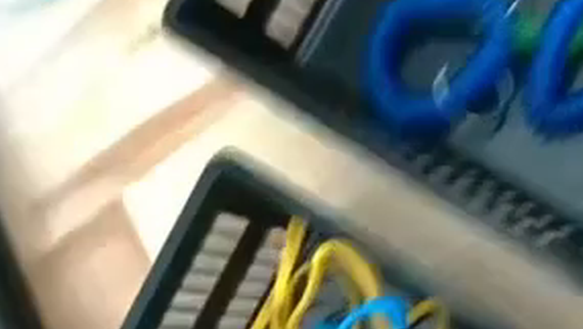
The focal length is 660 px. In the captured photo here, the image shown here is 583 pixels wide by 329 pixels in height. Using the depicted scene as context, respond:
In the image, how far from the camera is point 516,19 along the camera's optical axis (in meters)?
0.205

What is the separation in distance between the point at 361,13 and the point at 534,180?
3.51 inches

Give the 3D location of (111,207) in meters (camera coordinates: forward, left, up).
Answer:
(0.290, 0.071, -0.019)

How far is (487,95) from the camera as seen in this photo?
20.8cm

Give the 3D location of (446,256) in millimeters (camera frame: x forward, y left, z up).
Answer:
(217, -52, -31)

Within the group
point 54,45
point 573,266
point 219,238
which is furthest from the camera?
point 54,45

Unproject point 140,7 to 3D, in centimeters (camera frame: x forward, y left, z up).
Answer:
(29.9, 5.9, 6.3)

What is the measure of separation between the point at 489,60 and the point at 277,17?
0.078 meters

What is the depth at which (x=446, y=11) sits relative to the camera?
0.215 m

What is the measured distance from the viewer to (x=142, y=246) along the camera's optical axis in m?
0.279

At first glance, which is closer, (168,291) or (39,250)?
(168,291)

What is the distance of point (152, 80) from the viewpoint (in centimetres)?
29.0

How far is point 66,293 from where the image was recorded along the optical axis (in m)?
0.295

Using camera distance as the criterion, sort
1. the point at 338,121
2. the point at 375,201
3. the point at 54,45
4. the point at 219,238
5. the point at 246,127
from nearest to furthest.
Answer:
the point at 338,121
the point at 219,238
the point at 375,201
the point at 246,127
the point at 54,45

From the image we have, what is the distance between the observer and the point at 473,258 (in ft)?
0.697

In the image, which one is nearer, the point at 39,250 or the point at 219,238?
the point at 219,238

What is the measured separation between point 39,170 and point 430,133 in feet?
0.582

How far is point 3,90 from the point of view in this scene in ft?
1.083

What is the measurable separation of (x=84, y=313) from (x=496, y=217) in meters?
0.190

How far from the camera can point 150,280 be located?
8.19 inches

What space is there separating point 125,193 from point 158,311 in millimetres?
87

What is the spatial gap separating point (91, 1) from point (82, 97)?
0.041m

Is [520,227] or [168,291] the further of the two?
[168,291]
